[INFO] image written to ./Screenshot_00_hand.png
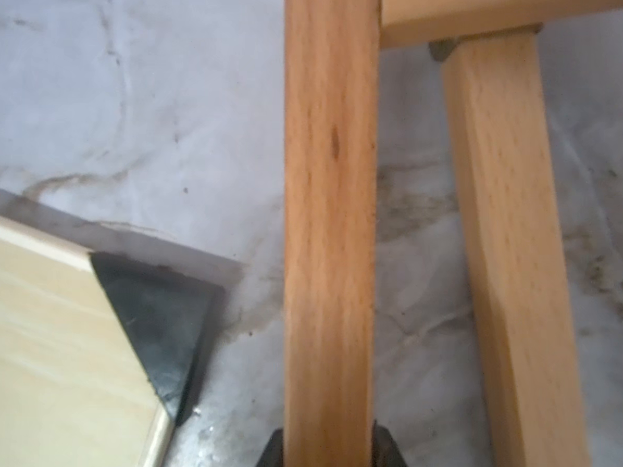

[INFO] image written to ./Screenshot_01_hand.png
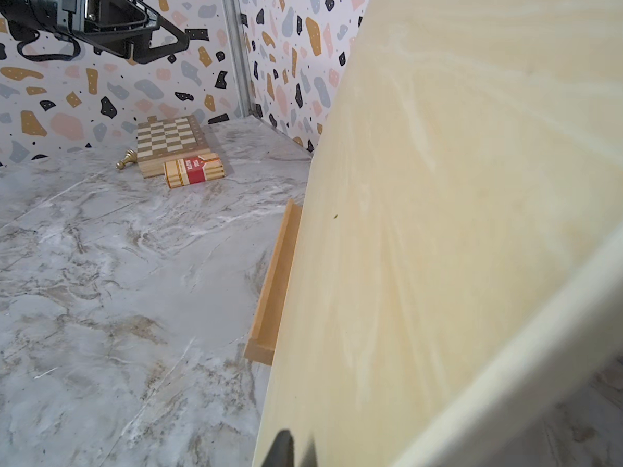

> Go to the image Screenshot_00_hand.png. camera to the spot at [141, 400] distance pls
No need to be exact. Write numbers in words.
Ninety-six millimetres.
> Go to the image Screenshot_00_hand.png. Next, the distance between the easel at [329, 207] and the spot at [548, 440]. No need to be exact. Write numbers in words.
Seventy-two millimetres.
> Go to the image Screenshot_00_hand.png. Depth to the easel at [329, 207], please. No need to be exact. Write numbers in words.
Seventy-two millimetres.
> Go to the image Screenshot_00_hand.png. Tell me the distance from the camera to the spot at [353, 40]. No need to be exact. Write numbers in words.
Seventy-three millimetres.
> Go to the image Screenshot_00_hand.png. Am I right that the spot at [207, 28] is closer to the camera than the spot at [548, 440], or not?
No.
